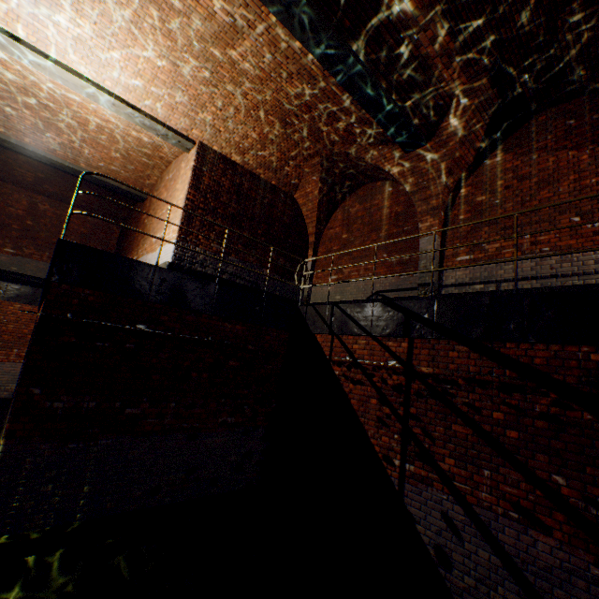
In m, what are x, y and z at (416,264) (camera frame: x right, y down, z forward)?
(3.19, -0.95, 8.12)

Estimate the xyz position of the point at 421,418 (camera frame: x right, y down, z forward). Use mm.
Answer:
(2004, 1958, 4914)

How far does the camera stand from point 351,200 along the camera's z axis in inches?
418

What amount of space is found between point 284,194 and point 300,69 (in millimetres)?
4614

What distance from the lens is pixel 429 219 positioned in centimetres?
789

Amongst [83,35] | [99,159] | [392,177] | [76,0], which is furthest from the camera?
[99,159]

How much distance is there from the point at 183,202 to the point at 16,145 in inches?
271

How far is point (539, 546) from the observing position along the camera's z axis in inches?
140

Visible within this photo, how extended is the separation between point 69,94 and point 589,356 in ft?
39.5

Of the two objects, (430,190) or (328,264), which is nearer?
(430,190)

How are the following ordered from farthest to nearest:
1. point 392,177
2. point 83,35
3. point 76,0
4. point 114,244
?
point 114,244 → point 392,177 → point 83,35 → point 76,0

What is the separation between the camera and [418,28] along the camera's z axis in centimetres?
531

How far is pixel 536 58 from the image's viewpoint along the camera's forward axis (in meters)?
5.63

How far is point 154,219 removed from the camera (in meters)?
10.5

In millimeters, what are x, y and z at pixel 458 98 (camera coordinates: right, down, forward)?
(3439, -4352, 6492)

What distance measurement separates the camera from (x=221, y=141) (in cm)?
877

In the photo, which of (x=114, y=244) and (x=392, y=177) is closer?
(x=392, y=177)

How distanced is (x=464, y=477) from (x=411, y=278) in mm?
5023

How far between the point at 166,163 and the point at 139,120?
2659mm

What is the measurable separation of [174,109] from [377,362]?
8.07m

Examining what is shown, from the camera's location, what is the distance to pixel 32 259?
13680 mm

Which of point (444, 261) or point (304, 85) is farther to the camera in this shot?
point (444, 261)

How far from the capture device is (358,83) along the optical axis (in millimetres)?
6105
